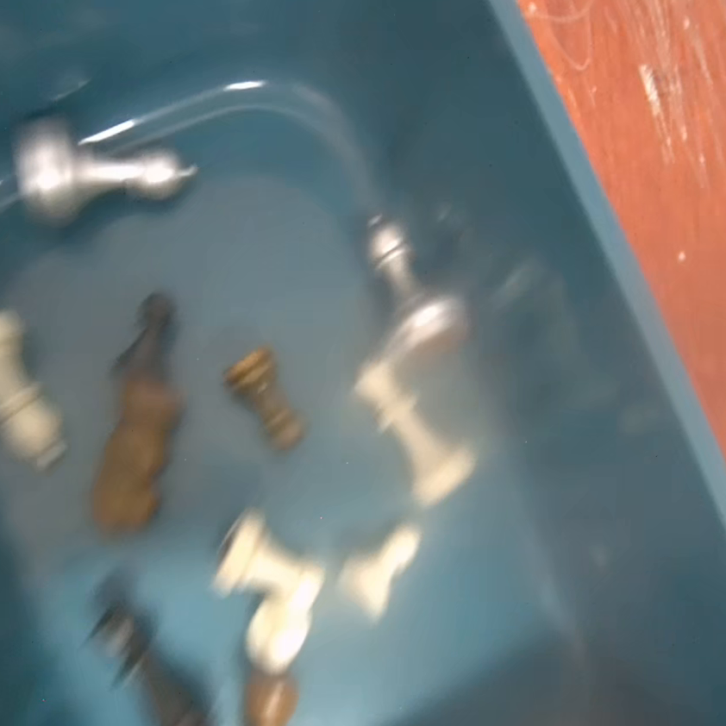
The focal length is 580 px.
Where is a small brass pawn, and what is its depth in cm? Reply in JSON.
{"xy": [253, 377], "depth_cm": 17.3}
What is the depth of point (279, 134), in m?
0.181
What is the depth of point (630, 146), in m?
0.196
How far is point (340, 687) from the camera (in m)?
0.174
